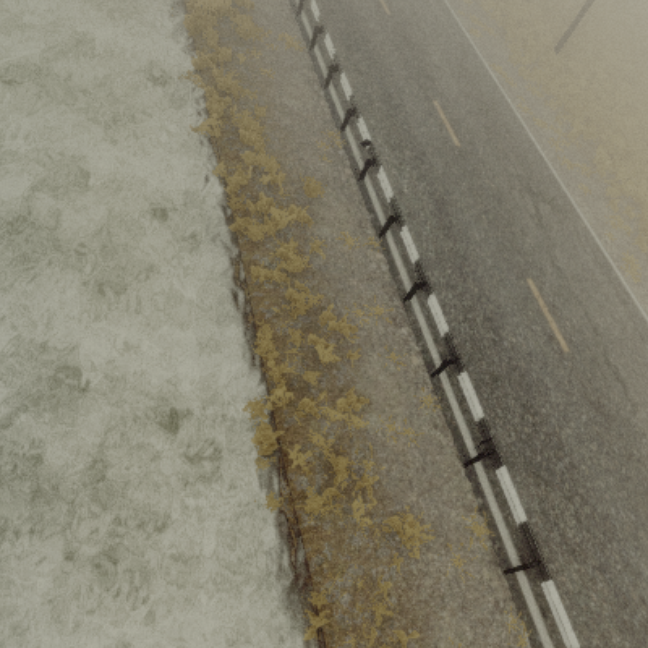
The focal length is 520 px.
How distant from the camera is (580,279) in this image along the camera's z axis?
14130 mm

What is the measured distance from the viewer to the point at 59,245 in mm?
11725

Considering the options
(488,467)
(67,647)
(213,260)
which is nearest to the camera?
(67,647)

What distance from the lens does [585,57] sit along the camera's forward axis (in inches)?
883

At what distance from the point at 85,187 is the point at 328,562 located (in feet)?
32.4

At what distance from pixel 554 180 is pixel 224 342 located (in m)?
12.3

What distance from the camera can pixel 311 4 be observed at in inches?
674

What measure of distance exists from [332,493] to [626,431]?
7277 millimetres

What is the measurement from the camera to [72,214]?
40.0ft

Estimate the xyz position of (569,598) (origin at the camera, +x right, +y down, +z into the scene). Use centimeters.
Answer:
(459, 505, 964)

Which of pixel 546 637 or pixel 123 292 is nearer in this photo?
pixel 546 637

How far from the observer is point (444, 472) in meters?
10.5

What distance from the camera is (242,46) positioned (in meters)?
16.1

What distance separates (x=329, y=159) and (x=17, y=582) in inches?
446

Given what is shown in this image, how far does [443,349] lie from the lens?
38.8 feet

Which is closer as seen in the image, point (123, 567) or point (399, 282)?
point (123, 567)

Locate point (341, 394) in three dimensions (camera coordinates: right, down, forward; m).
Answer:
(0.40, 1.40, 10.86)

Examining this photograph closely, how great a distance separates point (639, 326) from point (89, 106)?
1612cm

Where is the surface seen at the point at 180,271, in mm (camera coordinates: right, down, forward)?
(-3170, -1249, 12048)

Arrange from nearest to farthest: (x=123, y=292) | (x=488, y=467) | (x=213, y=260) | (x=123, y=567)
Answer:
(x=123, y=567) < (x=488, y=467) < (x=123, y=292) < (x=213, y=260)

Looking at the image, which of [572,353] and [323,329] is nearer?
[323,329]

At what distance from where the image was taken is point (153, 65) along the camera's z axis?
15242 mm

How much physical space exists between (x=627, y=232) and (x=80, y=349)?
1626cm
